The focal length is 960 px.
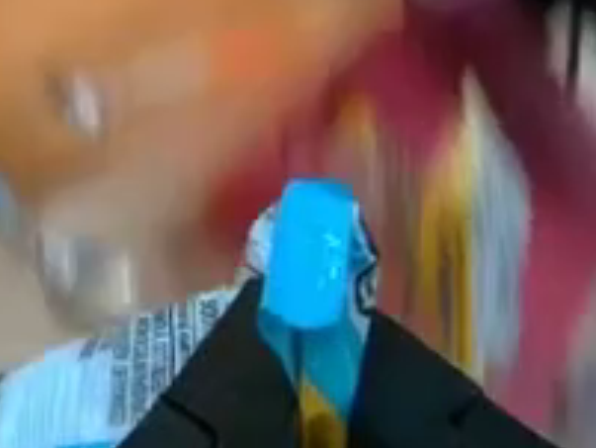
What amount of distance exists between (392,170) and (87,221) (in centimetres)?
15.9

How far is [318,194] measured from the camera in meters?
0.10

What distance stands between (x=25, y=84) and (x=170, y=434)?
377 mm

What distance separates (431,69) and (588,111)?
0.11m

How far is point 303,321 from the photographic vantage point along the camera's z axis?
89 mm

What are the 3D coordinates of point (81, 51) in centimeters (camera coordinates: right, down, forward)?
(-10.5, -8.3, 45.1)

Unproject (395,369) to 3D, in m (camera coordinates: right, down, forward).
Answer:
(0.008, 0.012, 0.083)

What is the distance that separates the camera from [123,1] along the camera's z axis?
18.87 inches

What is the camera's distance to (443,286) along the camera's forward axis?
44.8cm

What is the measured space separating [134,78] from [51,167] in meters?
0.07

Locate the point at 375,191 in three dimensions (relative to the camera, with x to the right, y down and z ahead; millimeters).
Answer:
(36, -17, 471)

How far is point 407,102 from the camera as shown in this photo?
1.813ft

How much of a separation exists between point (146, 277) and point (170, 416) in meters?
0.36

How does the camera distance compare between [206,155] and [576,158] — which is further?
[576,158]

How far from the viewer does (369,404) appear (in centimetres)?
7.6

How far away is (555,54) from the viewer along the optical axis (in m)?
0.62

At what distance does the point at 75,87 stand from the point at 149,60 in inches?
1.96

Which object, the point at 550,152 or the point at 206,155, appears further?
the point at 550,152

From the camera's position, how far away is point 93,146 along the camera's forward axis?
435mm

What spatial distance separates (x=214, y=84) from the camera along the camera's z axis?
1.639 ft
